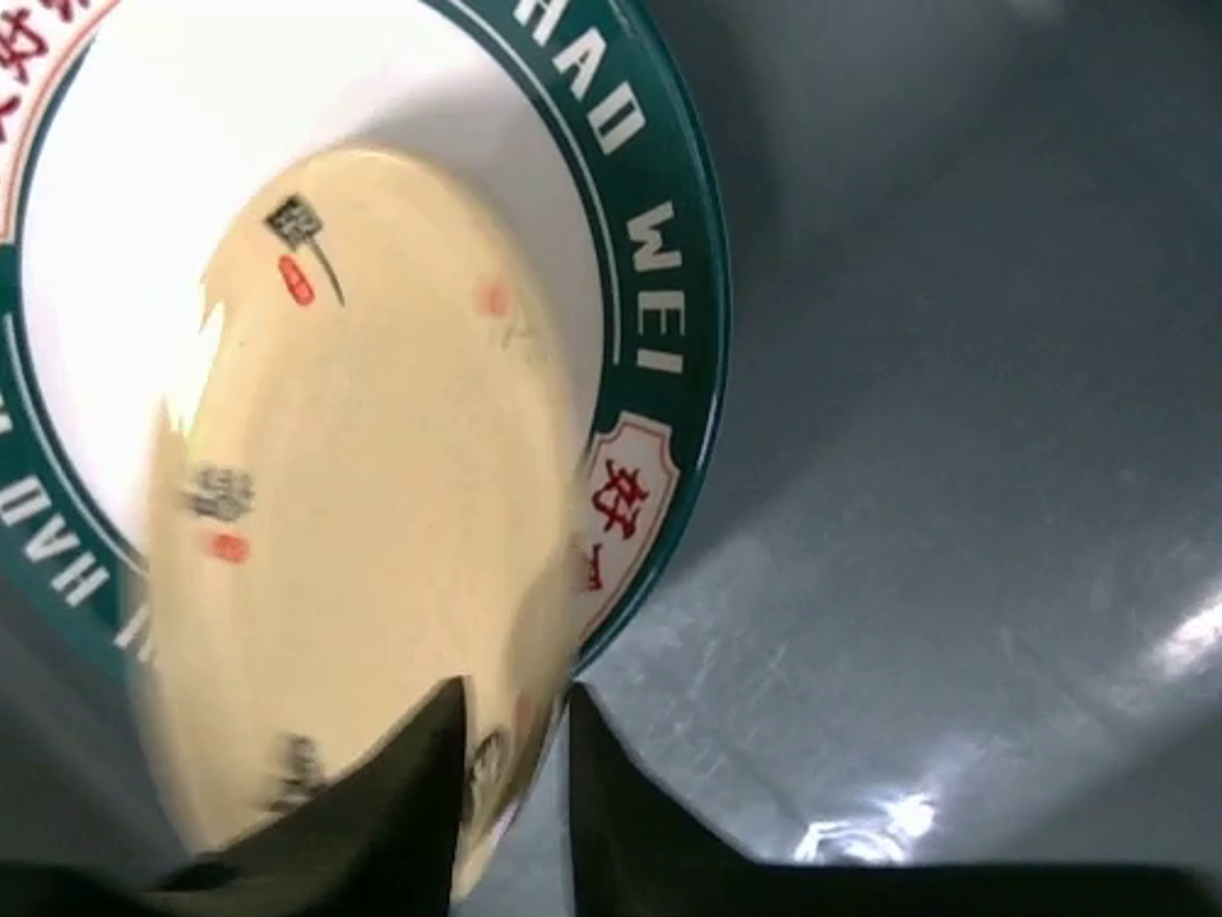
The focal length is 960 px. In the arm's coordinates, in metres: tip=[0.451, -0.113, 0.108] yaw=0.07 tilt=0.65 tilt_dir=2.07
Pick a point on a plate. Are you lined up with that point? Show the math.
Plate: at (81, 145)
Where the gripper would land if lowered vertically: (615, 589)
Error right in the image ≈ -0.126 m
Error up in the image ≈ 0.094 m
Image right, in the arm's axes = (cos(yaw), sin(yaw)) = (cos(0.07), sin(0.07)) = (0.998, 0.070)
Image up, in the arm's axes = (-sin(yaw), cos(yaw)) = (-0.070, 0.998)
Move = error right × image right + error up × image up = -0.126 × (0.998, 0.070) + 0.094 × (-0.070, 0.998) = (-0.132, 0.085) m
Goal = tip + move = (0.451, -0.113) + (-0.132, 0.085) = (0.319, -0.028) m
Length of the move = √((-0.132)² + 0.085²) = 0.157 m
Lined up (within 0.02 m)? 0.157 ≥ 0.02, so no
